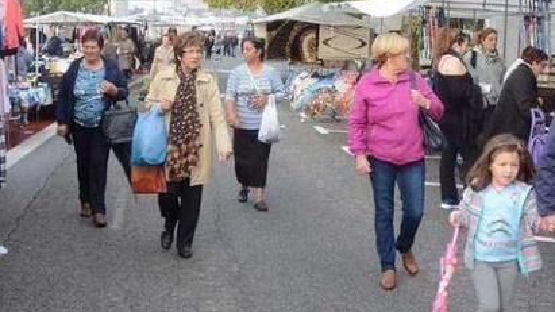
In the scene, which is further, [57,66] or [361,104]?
[57,66]

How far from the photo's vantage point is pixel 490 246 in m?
4.79

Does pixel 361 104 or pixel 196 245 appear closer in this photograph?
pixel 361 104

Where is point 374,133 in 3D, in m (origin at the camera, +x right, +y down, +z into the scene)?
(0.68, -0.16, 6.53)

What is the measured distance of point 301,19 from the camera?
82.0ft

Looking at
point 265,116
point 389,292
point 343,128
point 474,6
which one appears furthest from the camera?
point 343,128

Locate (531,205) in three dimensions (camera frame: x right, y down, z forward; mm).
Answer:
(1315, 261, 4820)

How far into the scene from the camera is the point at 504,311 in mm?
4792

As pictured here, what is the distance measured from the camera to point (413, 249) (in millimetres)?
7873

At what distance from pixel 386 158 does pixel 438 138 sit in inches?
28.2

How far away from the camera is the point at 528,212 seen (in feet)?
15.7

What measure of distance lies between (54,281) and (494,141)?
11.1ft

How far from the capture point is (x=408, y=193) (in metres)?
6.56

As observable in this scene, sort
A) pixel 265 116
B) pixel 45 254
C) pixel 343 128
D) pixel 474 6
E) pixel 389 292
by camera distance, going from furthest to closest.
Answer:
pixel 343 128 → pixel 474 6 → pixel 265 116 → pixel 45 254 → pixel 389 292

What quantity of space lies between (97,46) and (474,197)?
4652 millimetres

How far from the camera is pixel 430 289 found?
651 cm

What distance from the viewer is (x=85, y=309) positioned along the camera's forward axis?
606cm

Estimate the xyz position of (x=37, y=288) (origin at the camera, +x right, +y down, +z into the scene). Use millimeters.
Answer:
(-1613, 889, 6580)

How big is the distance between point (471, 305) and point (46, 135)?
11848 millimetres

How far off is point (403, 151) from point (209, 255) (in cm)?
197

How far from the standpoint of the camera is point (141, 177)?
756cm

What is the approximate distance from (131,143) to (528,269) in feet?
14.5
